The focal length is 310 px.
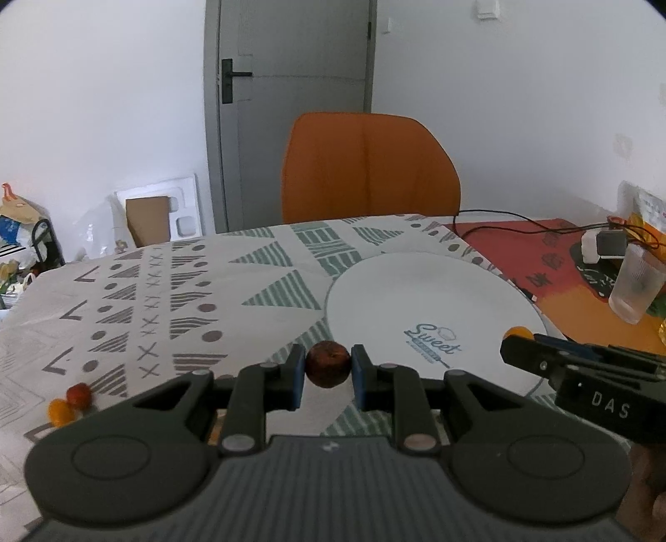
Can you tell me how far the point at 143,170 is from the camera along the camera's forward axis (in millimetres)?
1302

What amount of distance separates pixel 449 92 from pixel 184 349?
1219 millimetres

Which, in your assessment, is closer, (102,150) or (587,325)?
(587,325)

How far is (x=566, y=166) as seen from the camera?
620mm

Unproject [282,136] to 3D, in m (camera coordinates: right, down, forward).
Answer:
(-0.247, -0.737, 1.474)

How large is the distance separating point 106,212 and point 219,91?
0.805 meters

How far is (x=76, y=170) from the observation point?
3.716 feet

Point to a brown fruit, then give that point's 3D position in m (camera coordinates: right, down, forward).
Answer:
(328, 364), at (-0.001, 0.038, 0.136)

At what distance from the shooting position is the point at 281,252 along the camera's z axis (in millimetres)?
394

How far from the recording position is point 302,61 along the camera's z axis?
1.284m

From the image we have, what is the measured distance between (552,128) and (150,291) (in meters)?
0.986

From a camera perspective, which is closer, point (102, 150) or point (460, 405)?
point (460, 405)

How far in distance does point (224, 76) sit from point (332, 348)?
1.550 meters

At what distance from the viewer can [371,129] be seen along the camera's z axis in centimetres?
71.7

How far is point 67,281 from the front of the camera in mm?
324

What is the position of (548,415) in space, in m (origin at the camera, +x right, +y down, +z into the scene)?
(0.056, 0.035, 0.059)

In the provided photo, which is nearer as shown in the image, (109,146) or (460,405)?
(460,405)

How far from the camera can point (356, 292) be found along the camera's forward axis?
287mm
